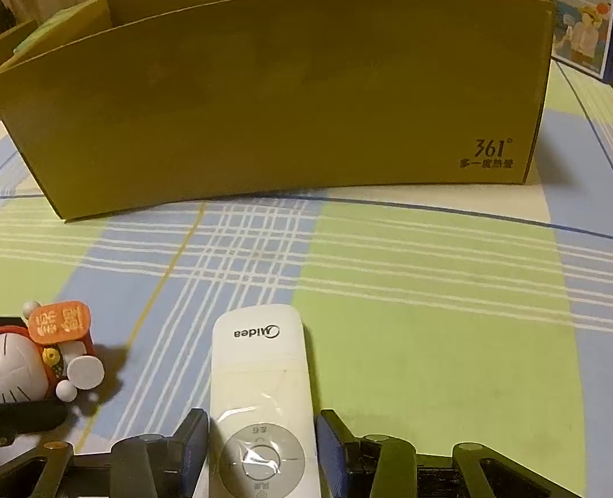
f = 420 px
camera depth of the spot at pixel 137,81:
21.3cm
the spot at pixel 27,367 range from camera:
15.6cm
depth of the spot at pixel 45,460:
6.9cm
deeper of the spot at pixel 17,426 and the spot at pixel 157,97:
the spot at pixel 157,97
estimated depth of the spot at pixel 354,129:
24.2cm
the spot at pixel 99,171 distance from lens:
25.9cm
